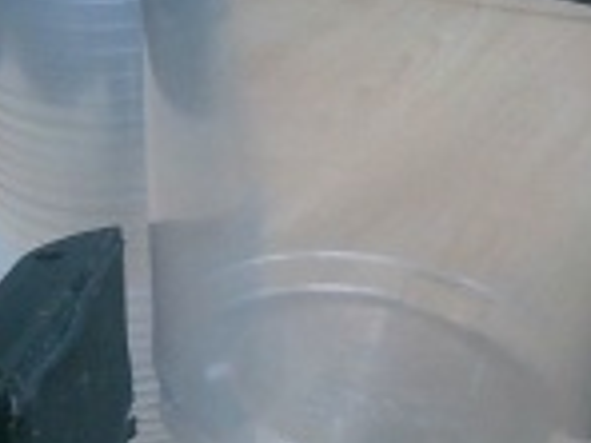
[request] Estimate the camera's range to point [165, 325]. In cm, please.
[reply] 9.3
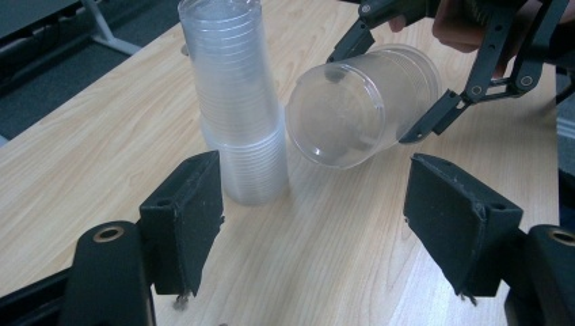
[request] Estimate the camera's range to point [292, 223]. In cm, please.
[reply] 28.5
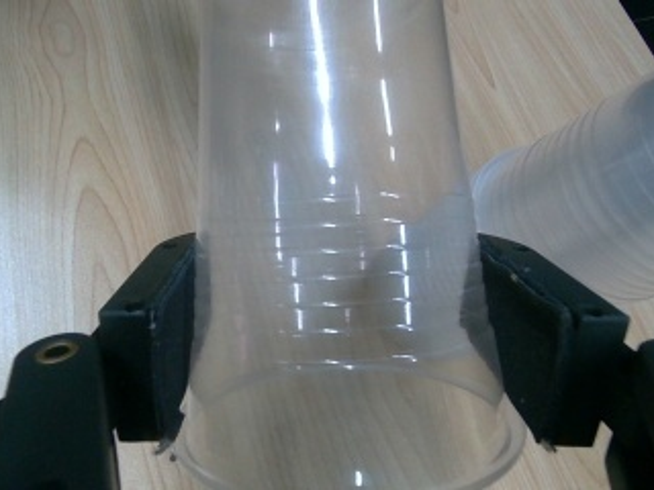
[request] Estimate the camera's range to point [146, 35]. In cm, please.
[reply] 24.8
